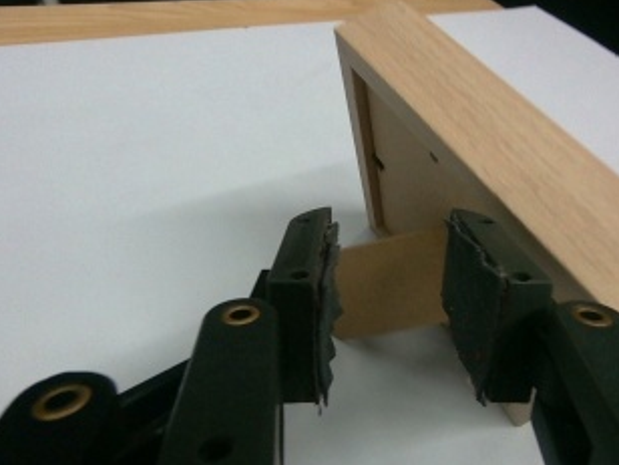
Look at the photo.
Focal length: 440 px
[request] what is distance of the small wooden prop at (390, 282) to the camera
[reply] The small wooden prop at (390, 282) sits 0.162 m from the camera.
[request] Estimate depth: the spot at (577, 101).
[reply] Looking through the camera, the spot at (577, 101) is about 0.379 m away.
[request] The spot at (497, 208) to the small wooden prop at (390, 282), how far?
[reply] The estimated distance from the small wooden prop at (390, 282) to the spot at (497, 208) is 0.074 m.
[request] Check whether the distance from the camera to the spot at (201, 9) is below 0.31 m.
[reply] no
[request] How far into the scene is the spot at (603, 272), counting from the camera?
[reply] The spot at (603, 272) is at a depth of 0.083 m.
